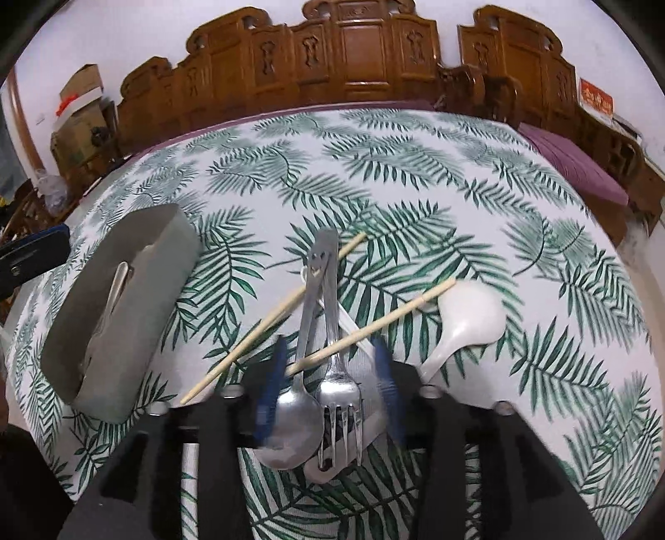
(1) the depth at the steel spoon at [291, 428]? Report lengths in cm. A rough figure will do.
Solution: 12cm
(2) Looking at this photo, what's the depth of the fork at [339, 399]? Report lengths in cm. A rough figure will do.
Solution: 14cm
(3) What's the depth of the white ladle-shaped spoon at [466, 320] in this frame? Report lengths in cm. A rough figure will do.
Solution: 14cm
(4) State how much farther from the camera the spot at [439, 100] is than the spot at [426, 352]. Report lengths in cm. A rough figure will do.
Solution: 63cm
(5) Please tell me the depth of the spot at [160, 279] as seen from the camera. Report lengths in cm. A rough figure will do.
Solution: 18cm
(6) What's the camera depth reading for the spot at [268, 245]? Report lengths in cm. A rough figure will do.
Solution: 23cm
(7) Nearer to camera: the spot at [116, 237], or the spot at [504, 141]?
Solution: the spot at [116, 237]
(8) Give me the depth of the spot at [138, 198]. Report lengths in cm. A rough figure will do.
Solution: 38cm
